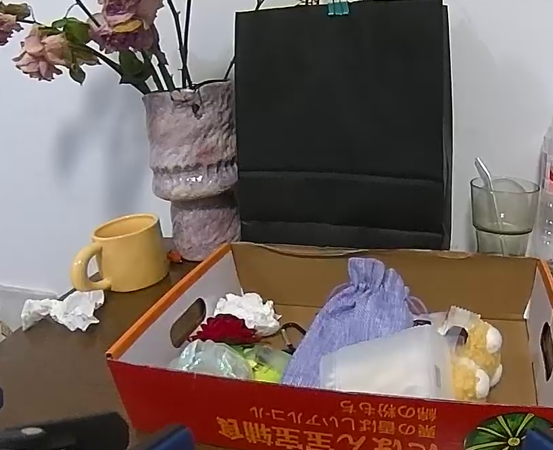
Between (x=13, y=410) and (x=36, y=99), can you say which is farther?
(x=36, y=99)

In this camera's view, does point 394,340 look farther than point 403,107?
No

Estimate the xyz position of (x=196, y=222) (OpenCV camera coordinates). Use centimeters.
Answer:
(-11.0, -0.5, 69.0)

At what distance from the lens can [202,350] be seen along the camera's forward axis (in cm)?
35.6

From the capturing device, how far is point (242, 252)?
1.797 feet

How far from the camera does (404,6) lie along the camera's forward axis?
0.488 m

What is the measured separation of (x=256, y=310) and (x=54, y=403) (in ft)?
0.720

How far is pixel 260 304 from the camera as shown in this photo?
505 mm

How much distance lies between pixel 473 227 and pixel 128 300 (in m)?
0.461

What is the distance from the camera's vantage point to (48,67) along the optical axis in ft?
1.845

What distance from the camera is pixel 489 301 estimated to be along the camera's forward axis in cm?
46.6

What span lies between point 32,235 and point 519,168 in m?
0.962

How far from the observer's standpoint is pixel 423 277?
48.3 cm

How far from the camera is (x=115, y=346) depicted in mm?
365

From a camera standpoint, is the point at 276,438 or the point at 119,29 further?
the point at 119,29

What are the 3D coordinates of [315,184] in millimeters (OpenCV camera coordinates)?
(45, -48, 594)

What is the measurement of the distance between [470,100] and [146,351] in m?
0.480

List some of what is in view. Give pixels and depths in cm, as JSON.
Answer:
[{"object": "crumpled tissue", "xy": [65, 308], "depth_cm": 58.0}, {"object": "red cardboard box", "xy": [346, 432], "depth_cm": 29.8}, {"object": "purple drawstring pouch", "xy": [359, 317], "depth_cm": 39.5}, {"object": "yellow plush", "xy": [478, 358], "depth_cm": 33.7}]
